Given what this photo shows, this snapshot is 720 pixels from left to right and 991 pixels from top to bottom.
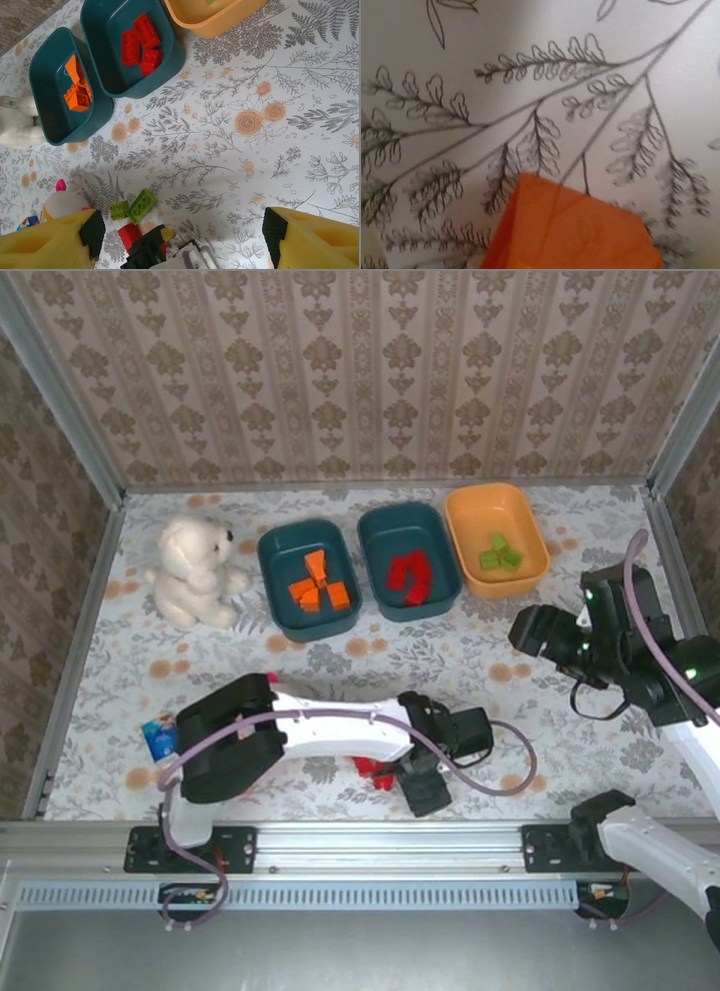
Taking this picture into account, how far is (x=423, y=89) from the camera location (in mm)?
77

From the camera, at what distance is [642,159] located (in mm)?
82

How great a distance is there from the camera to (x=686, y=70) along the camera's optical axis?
75 mm

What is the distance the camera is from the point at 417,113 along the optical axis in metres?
0.079

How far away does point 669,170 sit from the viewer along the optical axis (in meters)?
0.082

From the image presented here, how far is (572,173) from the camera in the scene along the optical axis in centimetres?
8.3

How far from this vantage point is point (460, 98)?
7.8 cm

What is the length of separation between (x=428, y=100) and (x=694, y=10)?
0.054 meters

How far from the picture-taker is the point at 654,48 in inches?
2.91

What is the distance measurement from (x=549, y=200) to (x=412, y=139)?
0.032m

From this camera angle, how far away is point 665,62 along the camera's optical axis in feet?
0.246

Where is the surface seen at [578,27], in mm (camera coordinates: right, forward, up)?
(7, 73, 20)

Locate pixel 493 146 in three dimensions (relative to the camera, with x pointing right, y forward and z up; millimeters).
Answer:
(-10, 81, -3)

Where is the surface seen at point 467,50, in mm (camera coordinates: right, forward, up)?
(-14, 75, 16)

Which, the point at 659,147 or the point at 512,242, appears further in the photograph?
the point at 659,147

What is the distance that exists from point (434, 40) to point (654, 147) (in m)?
0.049

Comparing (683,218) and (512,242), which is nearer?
(512,242)

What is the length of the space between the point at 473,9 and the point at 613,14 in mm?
26

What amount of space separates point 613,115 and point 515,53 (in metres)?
0.023
